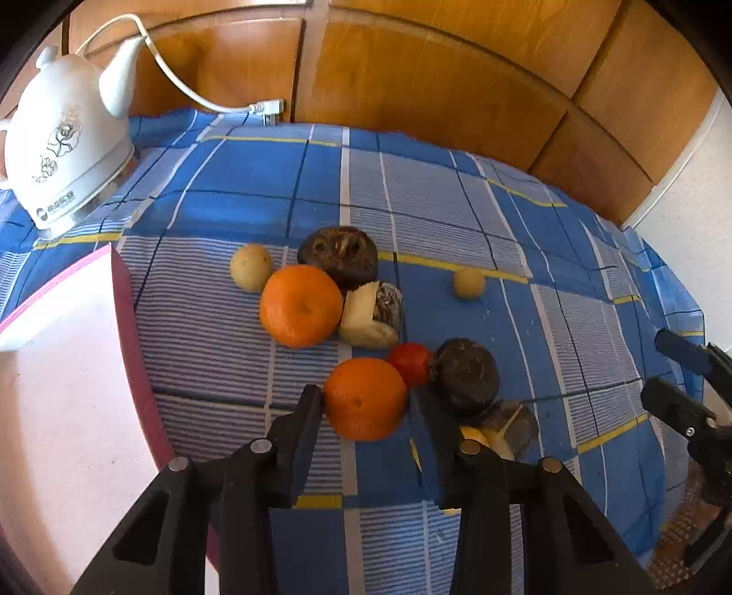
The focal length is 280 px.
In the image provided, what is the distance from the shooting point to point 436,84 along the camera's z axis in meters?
0.26

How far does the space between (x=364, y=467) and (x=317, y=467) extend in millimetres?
23

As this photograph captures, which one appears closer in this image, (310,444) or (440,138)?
(310,444)

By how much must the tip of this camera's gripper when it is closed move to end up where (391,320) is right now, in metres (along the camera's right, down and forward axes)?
(0.014, -0.034, 0.009)

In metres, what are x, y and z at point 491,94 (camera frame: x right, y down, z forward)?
(0.175, -0.307, 0.263)

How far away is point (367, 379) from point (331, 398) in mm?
18

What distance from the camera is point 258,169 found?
215 mm

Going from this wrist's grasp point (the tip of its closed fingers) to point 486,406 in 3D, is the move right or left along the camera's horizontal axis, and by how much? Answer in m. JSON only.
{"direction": "right", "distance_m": 0.068}

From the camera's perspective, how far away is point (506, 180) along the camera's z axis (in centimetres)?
31.9

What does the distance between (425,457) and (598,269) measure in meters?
0.37

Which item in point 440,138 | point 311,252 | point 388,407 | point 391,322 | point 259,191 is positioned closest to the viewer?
point 388,407

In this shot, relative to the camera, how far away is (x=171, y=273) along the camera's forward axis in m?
0.15

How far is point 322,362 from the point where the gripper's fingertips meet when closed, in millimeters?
31

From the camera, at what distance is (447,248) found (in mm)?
218

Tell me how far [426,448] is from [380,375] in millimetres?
41

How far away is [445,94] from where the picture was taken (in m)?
0.27

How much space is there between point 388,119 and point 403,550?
17.20 inches

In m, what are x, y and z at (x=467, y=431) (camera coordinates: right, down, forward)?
(0.050, 0.054, 0.122)

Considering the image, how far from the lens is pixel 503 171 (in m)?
0.33

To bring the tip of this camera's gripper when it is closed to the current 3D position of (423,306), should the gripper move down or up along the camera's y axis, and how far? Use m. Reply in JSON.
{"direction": "up", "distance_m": 0.043}

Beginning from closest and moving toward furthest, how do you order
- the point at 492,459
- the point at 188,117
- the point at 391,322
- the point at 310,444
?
the point at 492,459 → the point at 310,444 → the point at 391,322 → the point at 188,117

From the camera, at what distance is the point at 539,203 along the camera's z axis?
31.7 cm

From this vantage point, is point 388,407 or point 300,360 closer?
point 388,407

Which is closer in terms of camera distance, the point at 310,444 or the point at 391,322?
the point at 310,444

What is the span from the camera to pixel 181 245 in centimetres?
15.9

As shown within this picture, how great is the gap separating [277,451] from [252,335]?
84mm

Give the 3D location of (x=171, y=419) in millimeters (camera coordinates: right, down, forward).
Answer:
(-97, 51, 111)
